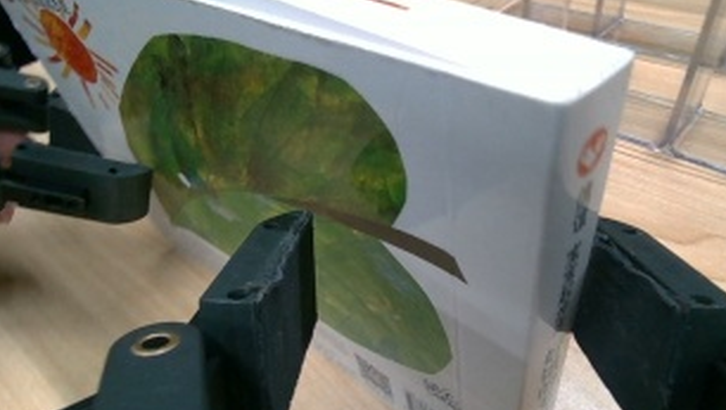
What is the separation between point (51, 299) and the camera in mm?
224

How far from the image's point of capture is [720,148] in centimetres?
23.9

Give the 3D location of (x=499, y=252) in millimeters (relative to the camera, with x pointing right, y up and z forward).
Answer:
(20, -7, 74)

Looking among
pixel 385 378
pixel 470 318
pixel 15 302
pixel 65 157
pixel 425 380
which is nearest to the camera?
pixel 470 318

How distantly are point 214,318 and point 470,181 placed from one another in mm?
40

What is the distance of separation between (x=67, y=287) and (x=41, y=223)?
0.056 m

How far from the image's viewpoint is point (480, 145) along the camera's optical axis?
2.59 inches

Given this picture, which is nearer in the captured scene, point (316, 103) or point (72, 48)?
point (316, 103)

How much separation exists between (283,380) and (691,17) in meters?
0.395

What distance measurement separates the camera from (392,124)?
0.076m

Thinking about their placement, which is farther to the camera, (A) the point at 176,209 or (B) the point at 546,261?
(A) the point at 176,209

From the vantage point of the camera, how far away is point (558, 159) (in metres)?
0.060

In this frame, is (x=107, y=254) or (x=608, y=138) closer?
(x=608, y=138)

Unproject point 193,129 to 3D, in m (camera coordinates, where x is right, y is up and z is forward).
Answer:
(-0.044, 0.020, 0.140)

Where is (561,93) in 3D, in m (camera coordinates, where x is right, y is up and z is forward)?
(0.022, 0.012, 0.057)

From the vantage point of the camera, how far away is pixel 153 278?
22.6 cm

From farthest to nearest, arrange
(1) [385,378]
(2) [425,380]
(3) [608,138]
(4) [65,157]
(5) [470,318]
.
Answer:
(4) [65,157] → (1) [385,378] → (2) [425,380] → (5) [470,318] → (3) [608,138]

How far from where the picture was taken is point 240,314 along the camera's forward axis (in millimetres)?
72

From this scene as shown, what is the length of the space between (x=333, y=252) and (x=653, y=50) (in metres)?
0.298

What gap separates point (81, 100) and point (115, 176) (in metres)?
0.039

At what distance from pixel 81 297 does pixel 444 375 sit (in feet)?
0.576

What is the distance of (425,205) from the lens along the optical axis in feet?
0.262

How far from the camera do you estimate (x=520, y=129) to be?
6.0cm
